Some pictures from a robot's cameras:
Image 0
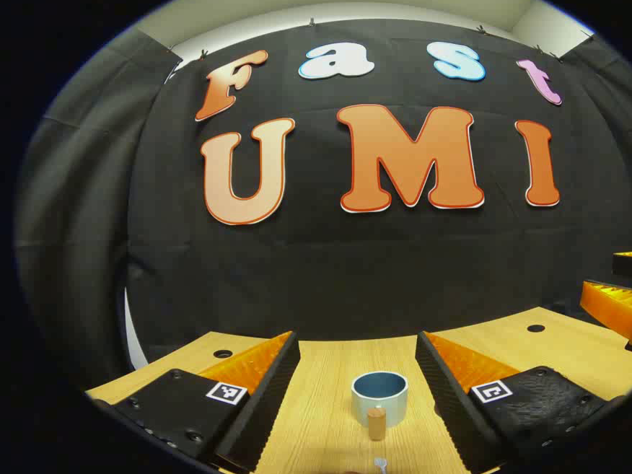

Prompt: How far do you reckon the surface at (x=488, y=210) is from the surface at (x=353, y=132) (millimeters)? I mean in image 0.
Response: Approximately 428 millimeters.

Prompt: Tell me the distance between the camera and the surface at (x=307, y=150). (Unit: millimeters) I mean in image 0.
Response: It's 554 millimeters away.

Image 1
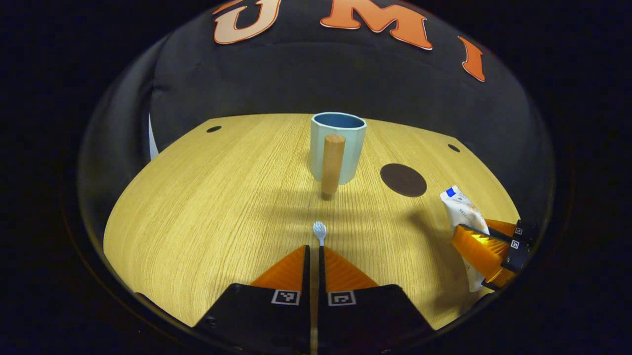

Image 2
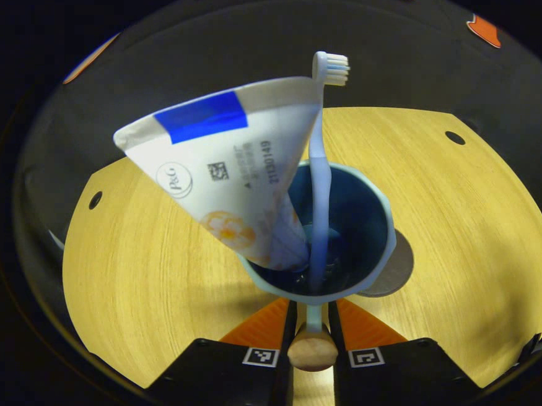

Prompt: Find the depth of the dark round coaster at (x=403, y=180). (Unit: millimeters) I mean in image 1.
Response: The camera is 255 millimeters from the dark round coaster at (x=403, y=180).

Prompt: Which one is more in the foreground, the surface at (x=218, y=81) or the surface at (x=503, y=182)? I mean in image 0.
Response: The surface at (x=503, y=182), I think.

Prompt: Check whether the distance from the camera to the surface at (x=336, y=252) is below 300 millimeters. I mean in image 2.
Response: yes

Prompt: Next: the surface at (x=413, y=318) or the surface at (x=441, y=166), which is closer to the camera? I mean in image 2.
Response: The nearer one is the surface at (x=413, y=318).

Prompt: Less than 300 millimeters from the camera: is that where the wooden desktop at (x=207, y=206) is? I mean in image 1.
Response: yes

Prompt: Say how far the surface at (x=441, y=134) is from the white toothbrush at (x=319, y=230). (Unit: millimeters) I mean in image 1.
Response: Approximately 691 millimeters.

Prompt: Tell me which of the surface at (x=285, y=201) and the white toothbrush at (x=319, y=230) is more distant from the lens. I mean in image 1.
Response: Looks like the surface at (x=285, y=201).

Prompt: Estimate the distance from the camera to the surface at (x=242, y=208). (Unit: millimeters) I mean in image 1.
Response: Estimated at 201 millimeters.

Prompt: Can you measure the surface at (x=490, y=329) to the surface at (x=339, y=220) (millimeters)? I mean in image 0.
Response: About 536 millimeters apart.

